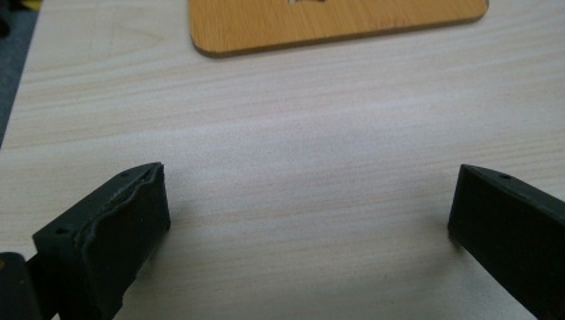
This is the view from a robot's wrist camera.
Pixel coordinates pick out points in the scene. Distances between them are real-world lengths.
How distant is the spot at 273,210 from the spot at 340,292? ~3.3 centimeters.
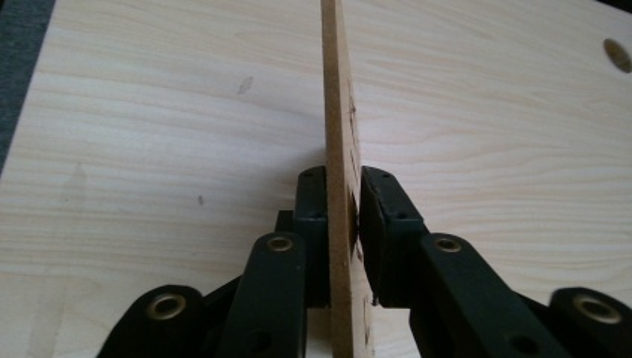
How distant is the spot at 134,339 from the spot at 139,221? ~12.7 centimeters.
